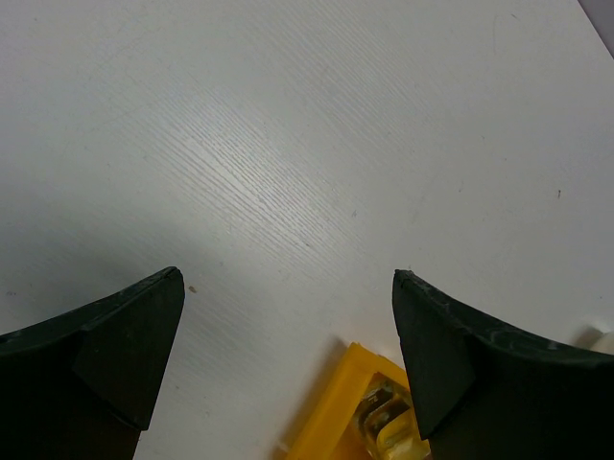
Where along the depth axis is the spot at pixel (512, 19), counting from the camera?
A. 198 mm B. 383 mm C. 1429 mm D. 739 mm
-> B
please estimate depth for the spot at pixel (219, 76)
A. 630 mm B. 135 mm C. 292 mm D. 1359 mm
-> C
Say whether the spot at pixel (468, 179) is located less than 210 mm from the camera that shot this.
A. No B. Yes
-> A
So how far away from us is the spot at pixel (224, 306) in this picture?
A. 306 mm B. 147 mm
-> A
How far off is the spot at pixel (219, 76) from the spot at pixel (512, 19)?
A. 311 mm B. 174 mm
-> A
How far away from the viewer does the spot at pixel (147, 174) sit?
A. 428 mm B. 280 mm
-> B
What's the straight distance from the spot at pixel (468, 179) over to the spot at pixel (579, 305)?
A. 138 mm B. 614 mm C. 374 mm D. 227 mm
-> D
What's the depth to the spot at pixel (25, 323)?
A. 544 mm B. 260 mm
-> B
